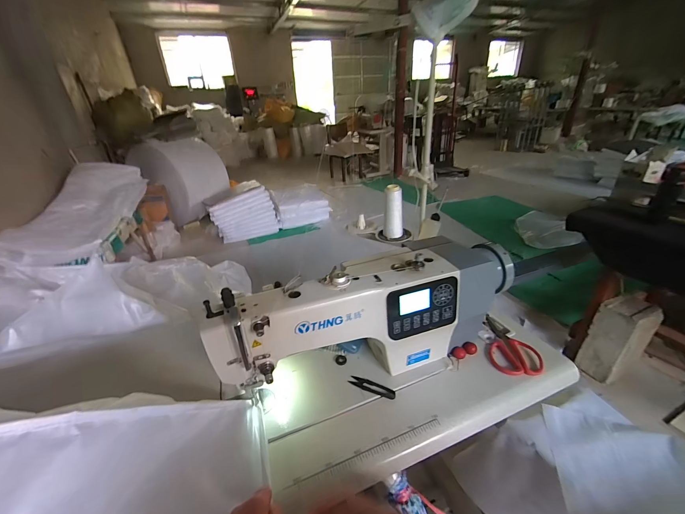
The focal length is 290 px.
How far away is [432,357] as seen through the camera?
659 mm

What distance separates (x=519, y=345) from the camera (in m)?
0.668

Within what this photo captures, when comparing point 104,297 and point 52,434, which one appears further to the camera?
point 104,297

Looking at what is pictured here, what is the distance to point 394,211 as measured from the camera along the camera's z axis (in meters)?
0.973

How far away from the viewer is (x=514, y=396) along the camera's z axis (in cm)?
58.0

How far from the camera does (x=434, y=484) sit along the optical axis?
106.3cm

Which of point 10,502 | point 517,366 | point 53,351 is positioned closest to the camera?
point 10,502

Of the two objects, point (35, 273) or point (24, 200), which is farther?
point (24, 200)

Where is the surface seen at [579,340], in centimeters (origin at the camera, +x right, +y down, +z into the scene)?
(118.4, 41.7, 145.6)

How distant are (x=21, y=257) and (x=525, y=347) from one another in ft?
8.412

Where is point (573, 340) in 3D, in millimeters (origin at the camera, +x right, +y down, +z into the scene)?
(1200, 436, 1514)

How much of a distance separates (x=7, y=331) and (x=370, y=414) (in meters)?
0.895

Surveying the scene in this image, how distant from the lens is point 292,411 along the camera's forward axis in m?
0.616

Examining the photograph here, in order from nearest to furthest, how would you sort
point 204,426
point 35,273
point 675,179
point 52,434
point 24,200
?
point 52,434 → point 204,426 → point 675,179 → point 35,273 → point 24,200

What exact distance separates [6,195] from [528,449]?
286.1 centimetres

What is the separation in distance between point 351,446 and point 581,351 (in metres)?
1.505

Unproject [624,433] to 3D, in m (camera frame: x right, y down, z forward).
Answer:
(0.666, 0.416, 0.689)

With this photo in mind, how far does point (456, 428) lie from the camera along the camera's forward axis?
0.521 m

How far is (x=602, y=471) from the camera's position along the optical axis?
2.034 ft

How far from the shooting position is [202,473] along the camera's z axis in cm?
44.5

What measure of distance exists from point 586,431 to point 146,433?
93.4 cm

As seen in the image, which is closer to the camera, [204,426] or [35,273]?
[204,426]

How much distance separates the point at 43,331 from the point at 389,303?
90.2cm
